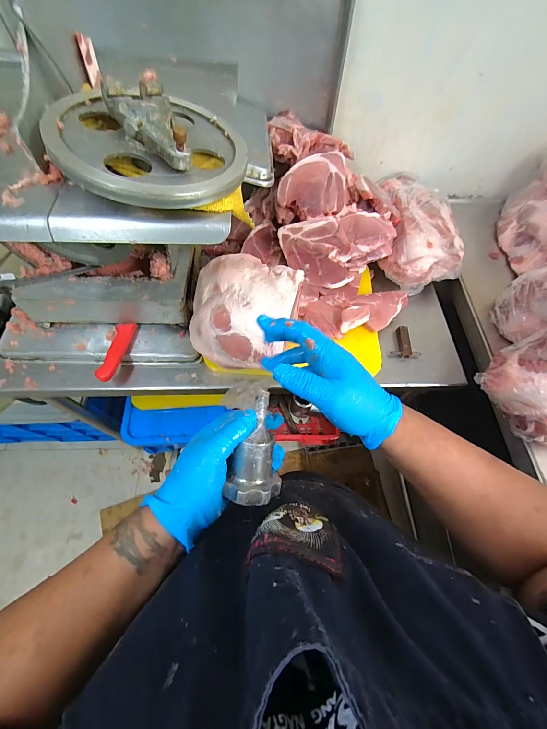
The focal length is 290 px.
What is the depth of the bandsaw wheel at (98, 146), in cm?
31.7
